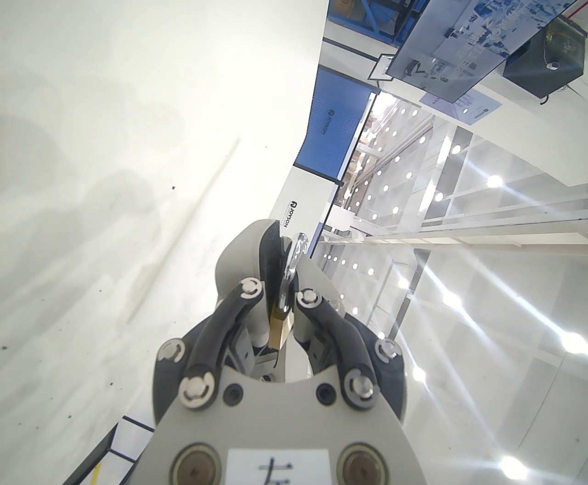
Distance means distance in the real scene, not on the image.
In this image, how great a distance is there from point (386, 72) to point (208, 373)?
2.965 meters

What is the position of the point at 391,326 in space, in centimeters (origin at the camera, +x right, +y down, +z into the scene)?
(329.0, 263.1, 673.5)

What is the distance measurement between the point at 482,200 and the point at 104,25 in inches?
265.83

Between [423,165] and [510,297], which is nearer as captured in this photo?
[510,297]

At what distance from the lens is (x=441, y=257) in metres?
5.748

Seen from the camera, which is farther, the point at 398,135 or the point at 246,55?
the point at 398,135

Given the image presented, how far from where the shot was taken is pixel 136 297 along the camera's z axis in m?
0.165

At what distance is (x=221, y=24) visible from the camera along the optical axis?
0.382 feet

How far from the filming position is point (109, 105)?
82 mm

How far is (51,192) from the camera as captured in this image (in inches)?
2.95

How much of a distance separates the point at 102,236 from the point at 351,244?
31.030 ft

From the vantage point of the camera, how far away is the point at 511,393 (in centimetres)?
366.9

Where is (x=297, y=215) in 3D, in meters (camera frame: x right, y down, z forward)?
(0.166, -0.375, 3.040)

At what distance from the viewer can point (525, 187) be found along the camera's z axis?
4.103 m

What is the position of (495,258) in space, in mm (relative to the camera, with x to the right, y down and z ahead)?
(4591, 353, 4568)

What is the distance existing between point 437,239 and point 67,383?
23.116 ft

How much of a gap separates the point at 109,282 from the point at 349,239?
8951 mm

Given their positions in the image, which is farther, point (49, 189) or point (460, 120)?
point (460, 120)

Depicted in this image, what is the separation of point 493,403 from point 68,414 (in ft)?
21.044

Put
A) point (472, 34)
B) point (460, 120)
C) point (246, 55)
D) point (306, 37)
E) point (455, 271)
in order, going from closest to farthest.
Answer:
point (246, 55), point (306, 37), point (472, 34), point (460, 120), point (455, 271)

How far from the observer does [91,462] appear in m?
1.424

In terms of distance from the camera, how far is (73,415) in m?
0.145

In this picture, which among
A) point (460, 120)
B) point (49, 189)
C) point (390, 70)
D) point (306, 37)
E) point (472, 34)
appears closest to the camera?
point (49, 189)
